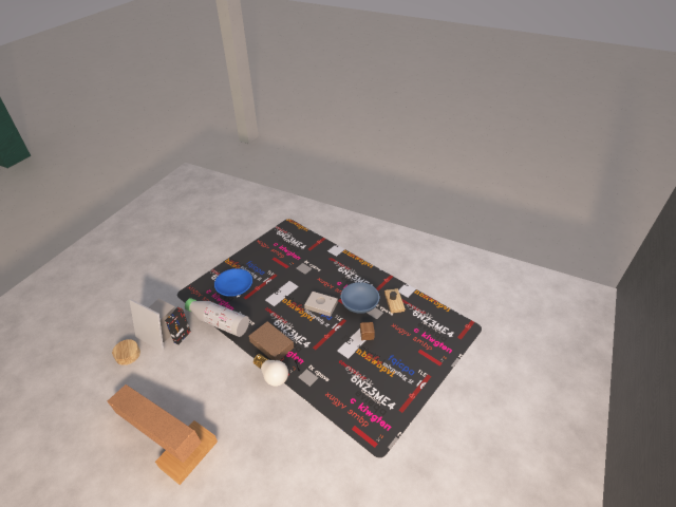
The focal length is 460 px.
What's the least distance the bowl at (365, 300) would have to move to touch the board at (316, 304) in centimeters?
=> 1.1
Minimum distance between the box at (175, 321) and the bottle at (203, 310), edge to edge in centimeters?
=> 2.7
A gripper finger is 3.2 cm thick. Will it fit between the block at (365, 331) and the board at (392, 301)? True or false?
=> True.
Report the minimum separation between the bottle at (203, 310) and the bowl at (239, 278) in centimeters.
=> 4.0
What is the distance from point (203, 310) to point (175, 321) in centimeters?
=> 7.3
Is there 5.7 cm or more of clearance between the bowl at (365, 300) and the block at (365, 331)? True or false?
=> False.
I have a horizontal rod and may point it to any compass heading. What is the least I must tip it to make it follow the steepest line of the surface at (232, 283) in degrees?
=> 2
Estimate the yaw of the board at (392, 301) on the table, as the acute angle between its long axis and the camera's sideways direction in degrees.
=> 81
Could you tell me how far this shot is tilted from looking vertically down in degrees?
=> 47
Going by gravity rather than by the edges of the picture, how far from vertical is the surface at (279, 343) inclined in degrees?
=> 89
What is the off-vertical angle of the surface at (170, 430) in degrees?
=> 81
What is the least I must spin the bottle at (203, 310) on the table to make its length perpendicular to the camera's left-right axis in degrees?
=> 64
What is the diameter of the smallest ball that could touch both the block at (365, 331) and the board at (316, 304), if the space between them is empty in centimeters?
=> 8.3
